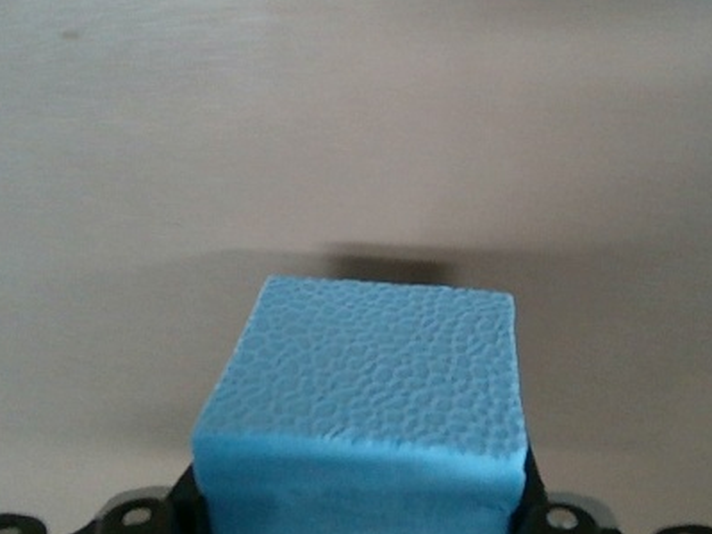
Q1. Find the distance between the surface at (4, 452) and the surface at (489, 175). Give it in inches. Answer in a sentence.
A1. distance from the surface at (4, 452) to the surface at (489, 175) is roughly 7.0 inches

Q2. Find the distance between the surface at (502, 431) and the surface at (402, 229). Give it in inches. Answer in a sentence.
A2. distance from the surface at (502, 431) to the surface at (402, 229) is roughly 2.8 inches

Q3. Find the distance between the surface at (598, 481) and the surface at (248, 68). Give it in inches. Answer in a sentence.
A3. distance from the surface at (598, 481) to the surface at (248, 68) is roughly 6.1 inches

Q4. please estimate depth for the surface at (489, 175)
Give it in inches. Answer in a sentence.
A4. Along the camera's viewing axis, the surface at (489, 175) is 6.8 inches out.

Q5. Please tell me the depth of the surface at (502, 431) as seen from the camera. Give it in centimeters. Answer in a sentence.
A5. The surface at (502, 431) lies at roughly 12.3 centimeters from the camera.

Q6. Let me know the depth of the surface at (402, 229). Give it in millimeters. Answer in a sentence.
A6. From the lens, the surface at (402, 229) is about 182 millimeters away.

